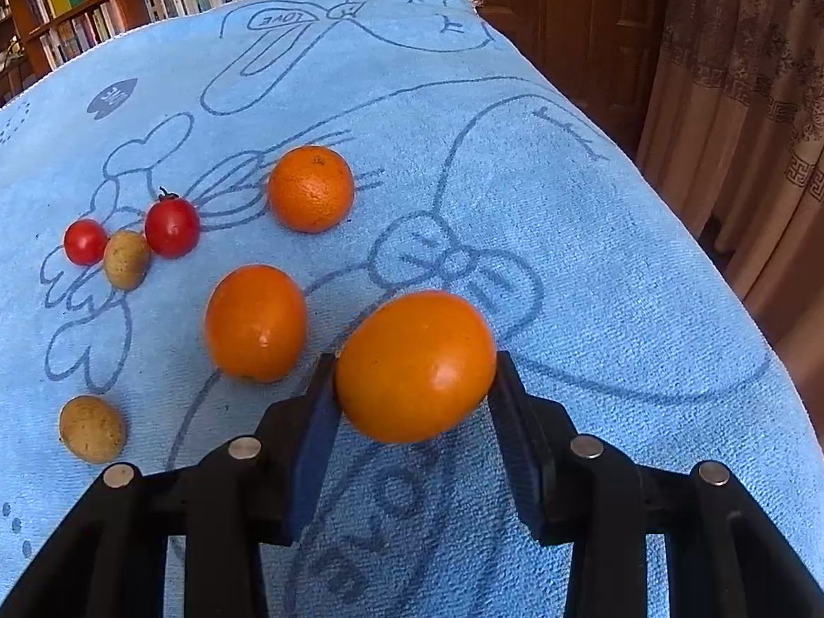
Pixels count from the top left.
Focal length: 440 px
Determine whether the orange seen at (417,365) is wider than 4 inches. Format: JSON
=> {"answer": false}
